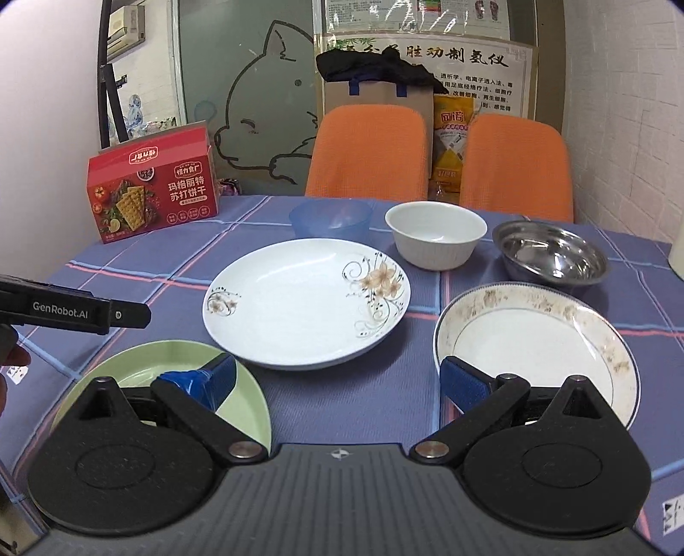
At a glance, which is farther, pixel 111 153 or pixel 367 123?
pixel 367 123

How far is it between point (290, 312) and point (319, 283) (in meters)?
0.048

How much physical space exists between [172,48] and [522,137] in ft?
5.926

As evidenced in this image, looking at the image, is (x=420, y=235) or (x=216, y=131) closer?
(x=420, y=235)

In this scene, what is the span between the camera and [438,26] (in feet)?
3.169

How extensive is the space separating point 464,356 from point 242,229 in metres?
0.356

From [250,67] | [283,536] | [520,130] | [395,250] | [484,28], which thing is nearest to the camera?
[283,536]

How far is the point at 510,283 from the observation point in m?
0.263

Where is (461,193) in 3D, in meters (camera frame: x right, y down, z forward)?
(0.350, -0.249, 0.863)

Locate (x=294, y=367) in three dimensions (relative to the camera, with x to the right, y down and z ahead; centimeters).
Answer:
(-3.1, 5.8, 20.1)

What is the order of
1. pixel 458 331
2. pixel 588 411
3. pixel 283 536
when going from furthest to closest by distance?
1. pixel 458 331
2. pixel 588 411
3. pixel 283 536

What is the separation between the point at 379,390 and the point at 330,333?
6.8 centimetres

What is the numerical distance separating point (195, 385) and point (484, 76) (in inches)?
56.39

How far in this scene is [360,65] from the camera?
100.4 cm

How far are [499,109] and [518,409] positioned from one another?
141.4 cm

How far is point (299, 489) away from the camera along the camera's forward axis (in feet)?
0.148

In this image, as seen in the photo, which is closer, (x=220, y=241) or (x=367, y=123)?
(x=220, y=241)

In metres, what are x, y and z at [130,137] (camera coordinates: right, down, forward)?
(-1.414, -0.946, 1.638)

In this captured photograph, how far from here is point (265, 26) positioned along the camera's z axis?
114.1 cm

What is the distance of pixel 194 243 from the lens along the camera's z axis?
423 mm

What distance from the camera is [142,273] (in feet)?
1.181

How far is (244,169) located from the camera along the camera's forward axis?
1595 mm

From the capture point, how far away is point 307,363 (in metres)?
0.199
